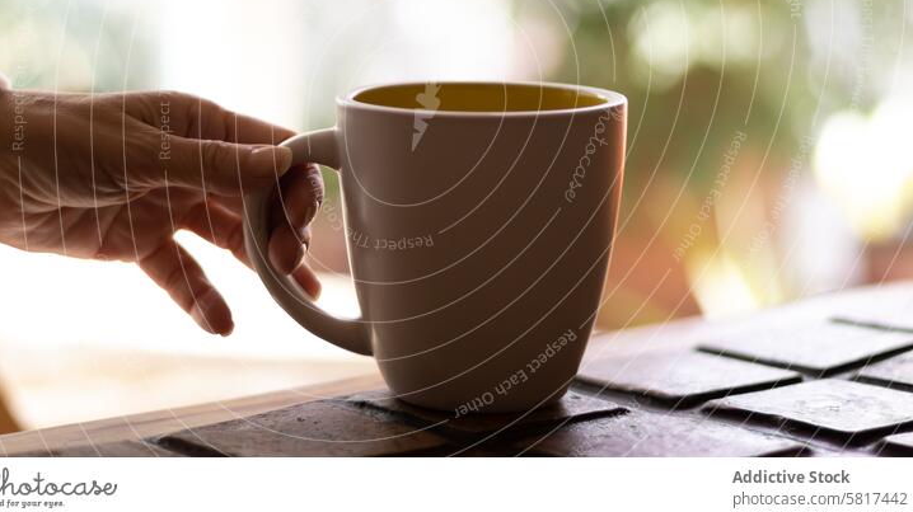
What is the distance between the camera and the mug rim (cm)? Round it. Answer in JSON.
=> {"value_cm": 54}
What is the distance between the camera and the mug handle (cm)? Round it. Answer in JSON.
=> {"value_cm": 53}
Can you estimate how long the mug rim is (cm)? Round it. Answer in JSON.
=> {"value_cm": 9}
